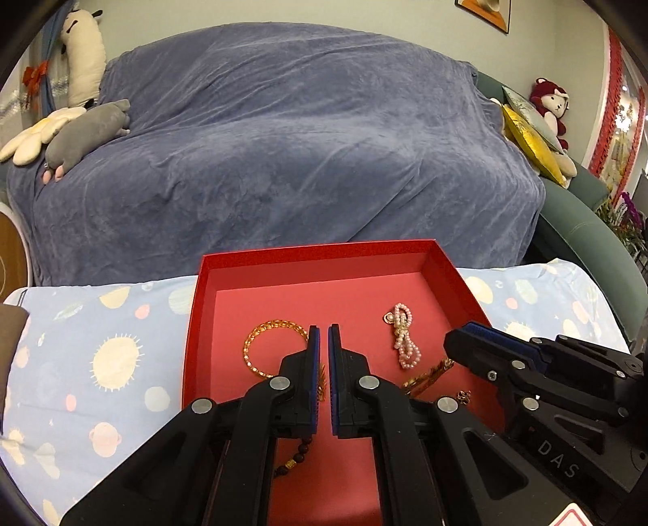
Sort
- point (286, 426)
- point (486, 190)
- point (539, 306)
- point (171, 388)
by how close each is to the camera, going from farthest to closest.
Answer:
point (486, 190) > point (539, 306) > point (171, 388) > point (286, 426)

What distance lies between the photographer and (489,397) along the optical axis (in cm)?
17.1

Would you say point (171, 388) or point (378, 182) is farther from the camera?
point (378, 182)

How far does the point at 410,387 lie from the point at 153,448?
0.182 metres

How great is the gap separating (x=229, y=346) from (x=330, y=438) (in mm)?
116

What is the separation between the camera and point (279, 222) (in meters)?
0.652

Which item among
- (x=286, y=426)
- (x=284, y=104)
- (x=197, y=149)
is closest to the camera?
(x=286, y=426)

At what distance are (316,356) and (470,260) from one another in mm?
886

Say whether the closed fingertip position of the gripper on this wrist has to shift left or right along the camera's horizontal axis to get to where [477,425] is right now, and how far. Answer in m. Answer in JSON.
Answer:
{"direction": "right", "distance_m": 0.044}

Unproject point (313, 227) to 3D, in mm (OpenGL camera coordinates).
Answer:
(-33, 120, -674)

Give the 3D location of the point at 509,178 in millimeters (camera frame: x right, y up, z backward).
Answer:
(711, 363, -728)

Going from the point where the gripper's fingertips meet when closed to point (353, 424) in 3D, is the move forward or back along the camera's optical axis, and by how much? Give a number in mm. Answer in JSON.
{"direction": "back", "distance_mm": 66}

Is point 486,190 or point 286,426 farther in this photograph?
point 486,190

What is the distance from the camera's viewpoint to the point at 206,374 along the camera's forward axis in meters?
0.173

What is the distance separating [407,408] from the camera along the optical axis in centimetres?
6.4

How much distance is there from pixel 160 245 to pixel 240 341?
0.608m

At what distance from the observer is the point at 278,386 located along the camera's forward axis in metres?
0.076

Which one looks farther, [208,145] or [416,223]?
[416,223]

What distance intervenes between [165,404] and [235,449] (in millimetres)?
166

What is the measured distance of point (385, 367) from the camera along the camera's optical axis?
8.02 inches

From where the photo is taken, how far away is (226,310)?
0.230 meters

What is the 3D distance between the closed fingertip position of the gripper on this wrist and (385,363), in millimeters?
104

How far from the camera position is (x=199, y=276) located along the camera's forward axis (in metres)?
0.195

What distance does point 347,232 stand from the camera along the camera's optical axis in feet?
2.277

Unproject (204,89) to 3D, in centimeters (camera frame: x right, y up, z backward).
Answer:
(-48.1, 72.5, -71.3)

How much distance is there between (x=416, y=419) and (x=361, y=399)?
0.064 ft

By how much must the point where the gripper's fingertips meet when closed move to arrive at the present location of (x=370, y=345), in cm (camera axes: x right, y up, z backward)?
(4.1, -3.2, -8.8)
